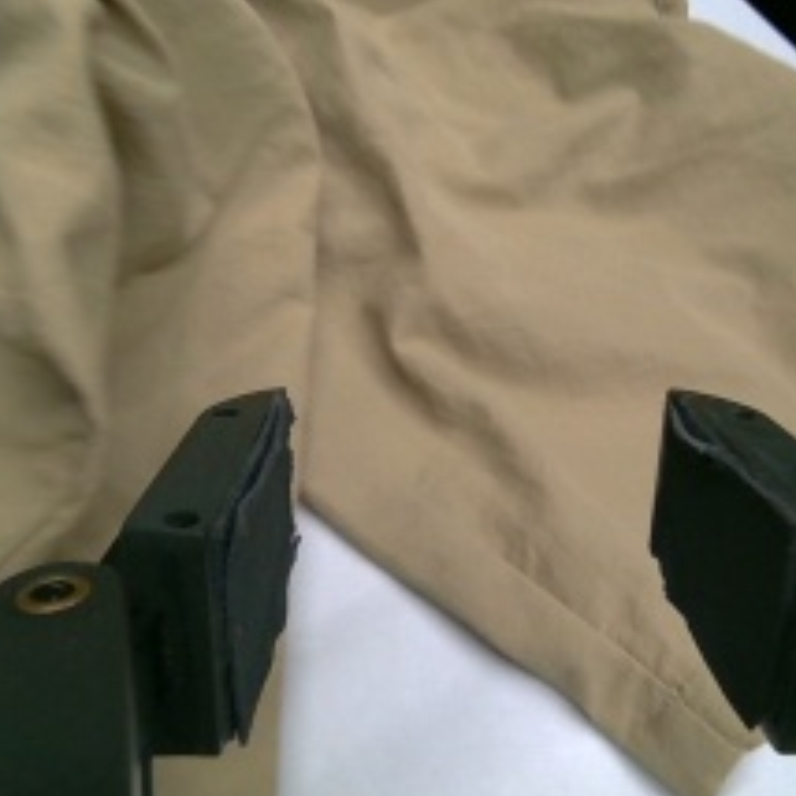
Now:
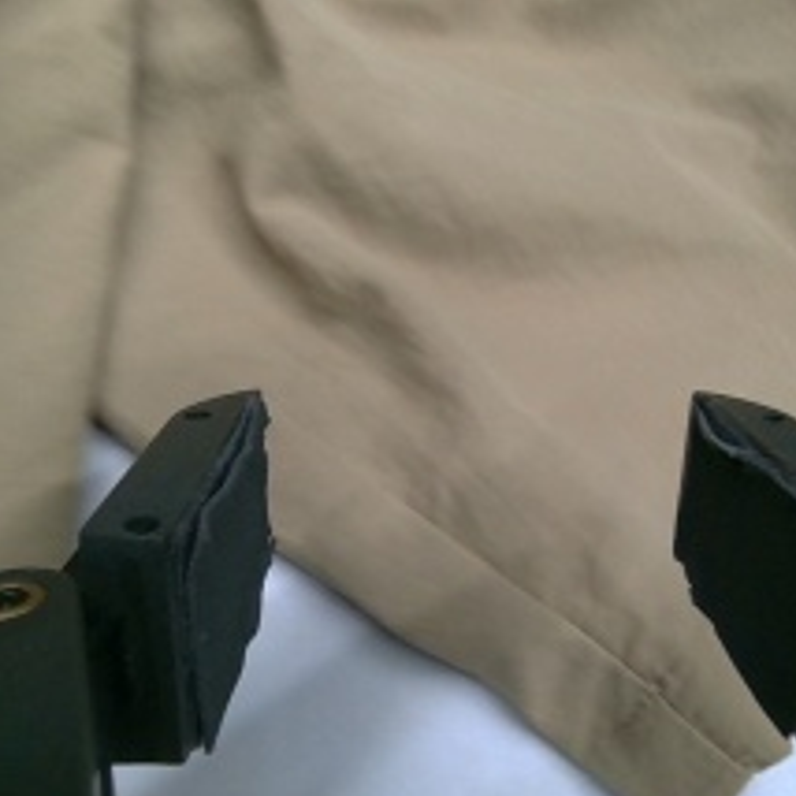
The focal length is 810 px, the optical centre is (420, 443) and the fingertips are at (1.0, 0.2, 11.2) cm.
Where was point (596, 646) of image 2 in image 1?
[635, 662]
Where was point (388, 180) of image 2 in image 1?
[489, 329]
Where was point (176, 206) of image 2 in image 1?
[337, 342]
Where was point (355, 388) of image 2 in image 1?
[468, 478]
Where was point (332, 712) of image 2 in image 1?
[457, 719]
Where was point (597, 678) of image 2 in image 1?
[635, 685]
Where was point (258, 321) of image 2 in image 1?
[398, 429]
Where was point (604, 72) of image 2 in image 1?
[639, 241]
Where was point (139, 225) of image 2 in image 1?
[318, 357]
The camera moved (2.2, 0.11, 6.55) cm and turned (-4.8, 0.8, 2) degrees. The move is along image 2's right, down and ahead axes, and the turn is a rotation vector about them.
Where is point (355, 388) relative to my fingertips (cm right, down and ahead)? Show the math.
In image 1: (468, 478)
Lens distortion: small
With the camera's turn undone = (468, 478) rotated by (4.8, -0.8, -2) degrees = (457, 409)
Shift in x = 457 − 355 = 102 px
Pixels from centre = 457 − 420 = 37 px
Depth = (focal length × move right − pixels from centre × move ahead) ÷ shift = (810 × 2.2 − 37 × 6.55) ÷ 102 = (1782 − 242.35) ÷ 102 = 1539.65 ÷ 102 = 15.1 cm
Right of the camera = (x − centre x) × depth ÷ focal length = (355 − 420) × 15.1 ÷ 810 = -1.2 cm
Down from the camera = (y − centre y) × depth ÷ focal length = (388 − 443) × 15.1 ÷ 810 = -1.0 cm
From the fingertips = (right, down, depth) − fingertips = (-1.2, -1.0, 15.1) − (1.0, 0.2, 11.2) = (-2.2, -1.2, 3.9) cm
Between the fingers? no
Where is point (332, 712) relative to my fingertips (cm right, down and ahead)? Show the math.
In image 1: (457, 719)
Lens distortion: small
With the camera's turn undone = (457, 719) rotated by (4.8, -0.8, -2) degrees = (453, 644)
Shift in x = 453 − 332 = 121 px
Pixels from centre = 453 − 420 = 33 px
Depth = (focal length × move right − pixels from centre × move ahead) ÷ shift = (810 × 2.2 − 33 × 6.55) ÷ 121 = (1782 − 216.15) ÷ 121 = 1565.85 ÷ 121 = 12.9 cm
Right of the camera = (x − centre x) × depth ÷ focal length = (332 − 420) × 12.9 ÷ 810 = -1.4 cm
Down from the camera = (y − centre y) × depth ÷ focal length = (712 − 443) × 12.9 ÷ 810 = 4.3 cm
From the fingertips = (right, down, depth) − fingertips = (-1.4, 4.3, 12.9) − (1.0, 0.2, 11.2) = (-2.4, 4.1, 1.7) cm
Between the fingers? no
